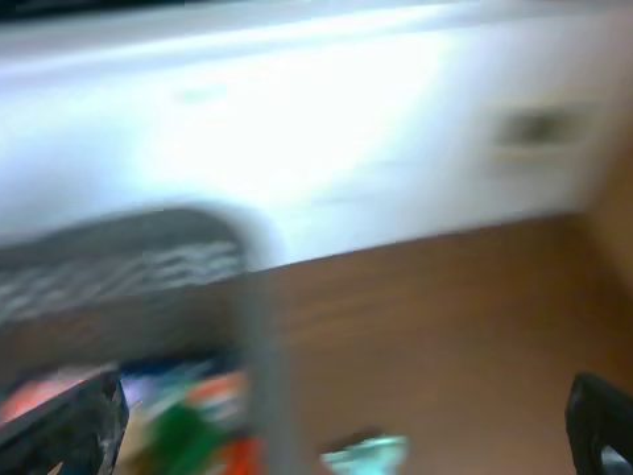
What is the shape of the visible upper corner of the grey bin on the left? The upper corner of the bin is rounded.
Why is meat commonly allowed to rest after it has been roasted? Resting allows the meat to retain more of its juices when it is sliced.
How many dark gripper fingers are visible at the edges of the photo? Two fingers
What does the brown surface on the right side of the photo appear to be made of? Wood or a wood-like material
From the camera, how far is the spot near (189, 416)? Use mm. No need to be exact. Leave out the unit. 502
